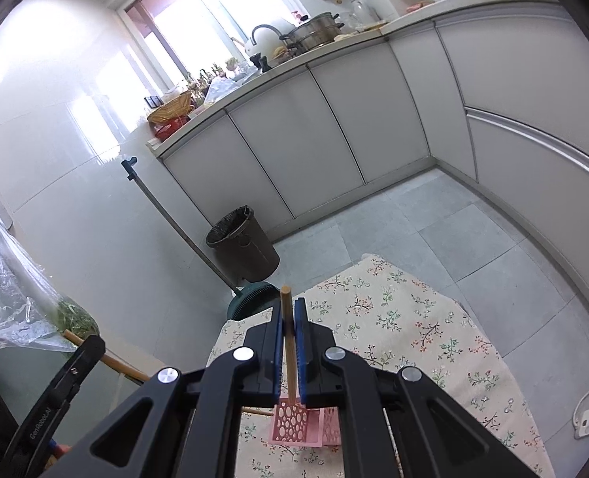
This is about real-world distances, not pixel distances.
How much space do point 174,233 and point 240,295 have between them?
38.8 cm

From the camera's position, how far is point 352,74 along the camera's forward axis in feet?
2.87

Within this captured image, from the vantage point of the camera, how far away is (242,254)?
105.5 cm

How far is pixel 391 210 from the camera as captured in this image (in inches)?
42.64

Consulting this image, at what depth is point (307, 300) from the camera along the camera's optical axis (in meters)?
0.54

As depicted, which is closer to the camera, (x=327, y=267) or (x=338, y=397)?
(x=338, y=397)

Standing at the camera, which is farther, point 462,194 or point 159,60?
point 159,60

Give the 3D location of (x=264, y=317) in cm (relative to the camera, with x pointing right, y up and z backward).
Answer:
(-7.2, -18.9, -56.3)

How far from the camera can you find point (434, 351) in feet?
1.05

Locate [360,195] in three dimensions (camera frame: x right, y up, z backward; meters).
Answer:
(0.346, 0.226, -1.229)

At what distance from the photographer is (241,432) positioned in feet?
1.16

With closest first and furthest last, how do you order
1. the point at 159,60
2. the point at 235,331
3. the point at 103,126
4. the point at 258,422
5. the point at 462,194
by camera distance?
1. the point at 258,422
2. the point at 235,331
3. the point at 103,126
4. the point at 462,194
5. the point at 159,60

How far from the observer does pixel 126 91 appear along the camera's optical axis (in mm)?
916

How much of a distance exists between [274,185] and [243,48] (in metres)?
1.08

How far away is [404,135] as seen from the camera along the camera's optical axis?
104.0cm

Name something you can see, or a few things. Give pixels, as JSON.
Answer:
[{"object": "paler chopstick", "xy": [290, 348]}]

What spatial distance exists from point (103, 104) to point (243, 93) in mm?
674

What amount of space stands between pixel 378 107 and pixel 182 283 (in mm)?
1140
